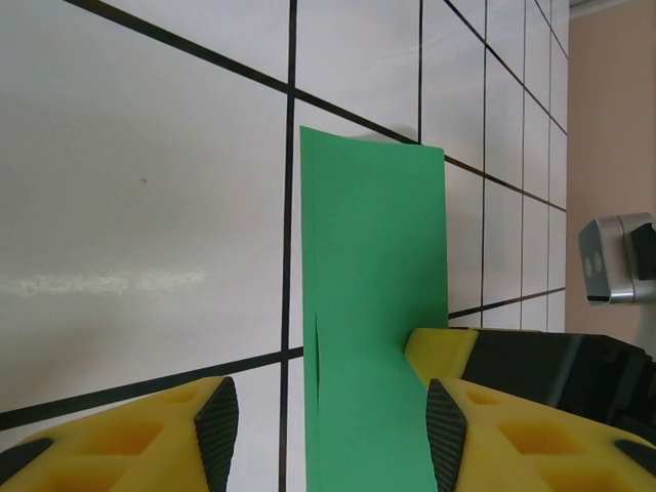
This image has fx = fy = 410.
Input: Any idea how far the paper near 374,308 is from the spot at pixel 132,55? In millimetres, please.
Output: 139 mm
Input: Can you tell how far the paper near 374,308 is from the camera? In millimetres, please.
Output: 194 mm
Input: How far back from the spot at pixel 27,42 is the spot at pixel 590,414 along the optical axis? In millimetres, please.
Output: 53 mm
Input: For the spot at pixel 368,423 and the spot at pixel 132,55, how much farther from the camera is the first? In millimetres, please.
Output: 81 mm
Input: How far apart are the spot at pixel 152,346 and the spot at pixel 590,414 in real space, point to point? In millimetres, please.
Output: 151 mm
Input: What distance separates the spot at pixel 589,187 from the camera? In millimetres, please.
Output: 570 mm
